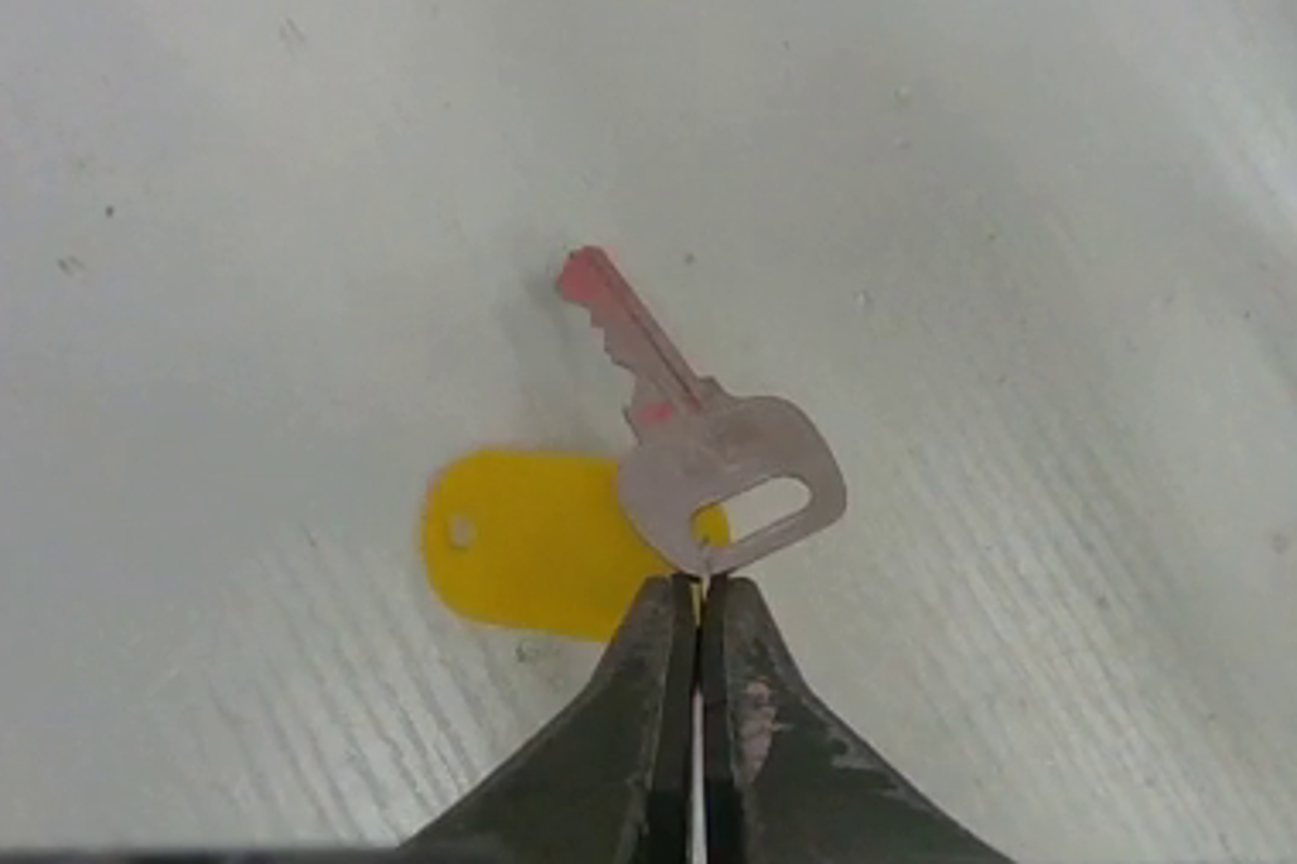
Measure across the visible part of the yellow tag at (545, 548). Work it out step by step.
Actual size ≈ 2.3 cm
Endpoints: (538, 628), (554, 454)
Size in the image = sqrt((554 - 538)^2 + (628 - 454)^2) = 175 px
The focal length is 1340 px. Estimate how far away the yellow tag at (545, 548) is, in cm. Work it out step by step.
Distance = focal length * actual size / size in the image = 1340 * 2.3 / 175 = 17.6 cm
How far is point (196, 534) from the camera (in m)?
0.176
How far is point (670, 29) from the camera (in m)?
0.185
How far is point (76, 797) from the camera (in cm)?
17.2
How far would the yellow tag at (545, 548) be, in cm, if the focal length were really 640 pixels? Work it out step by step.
Distance = focal length * actual size / size in the image = 640 * 2.3 / 175 = 8.4 cm
